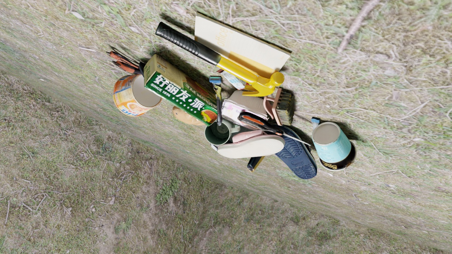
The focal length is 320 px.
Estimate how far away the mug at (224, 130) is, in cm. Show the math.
Edges: (209, 142), (231, 122)
Actual size across the view ≈ 10.0 cm
Apparent size = √((231 − 209)² + (142 − 122)²) = 30 px
Depth = focal length × actual size / apparent size = 320 × 10.0 / 30 = 106.7 cm
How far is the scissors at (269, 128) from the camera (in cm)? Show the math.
Edges: (239, 115), (310, 145)
Actual size across the view ≈ 22.0 cm
Apparent size = √((310 − 239)² + (145 − 115)²) = 77 px
Depth = focal length × actual size / apparent size = 320 × 22.0 / 77 = 91.4 cm
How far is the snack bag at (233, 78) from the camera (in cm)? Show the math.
Edges: (216, 71), (244, 87)
Actual size across the view ≈ 8.3 cm
Apparent size = √((244 − 216)² + (87 − 71)²) = 32 px
Depth = focal length × actual size / apparent size = 320 × 8.3 / 32 = 83.0 cm
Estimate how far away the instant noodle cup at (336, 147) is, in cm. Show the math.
Edges: (317, 117), (336, 171)
Actual size across the view ≈ 16.0 cm
Apparent size = √((336 − 317)² + (171 − 117)²) = 57 px
Depth = focal length × actual size / apparent size = 320 × 16.0 / 57 = 89.8 cm
